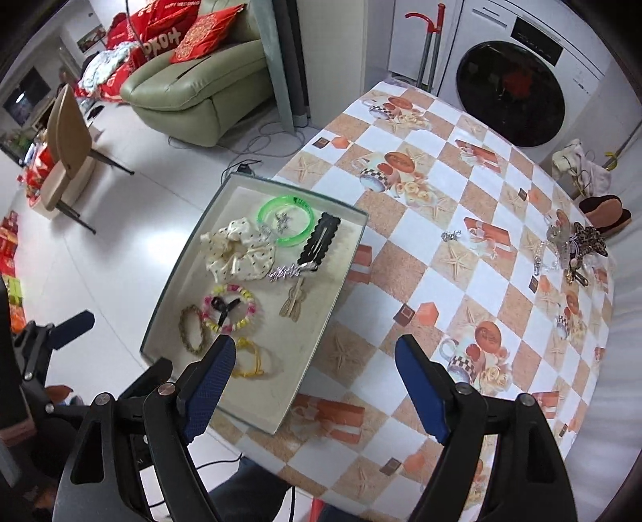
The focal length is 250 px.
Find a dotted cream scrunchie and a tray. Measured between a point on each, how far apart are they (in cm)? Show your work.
Dotted cream scrunchie: pixel (228, 262), depth ~ 29.8 cm
Tray: pixel (259, 401), depth ~ 27.2 cm
Difference in the image plane ~ 17.7 cm
Depth difference = 29.8 - 27.2 = 2.6 cm
Straight-line distance = sqrt(difference in the image plane**2 + depth difference**2) = sqrt(17.7**2 + 2.6**2) = 17.9 cm
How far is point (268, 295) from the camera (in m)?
0.307
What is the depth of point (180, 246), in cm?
97.8
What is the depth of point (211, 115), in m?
0.760
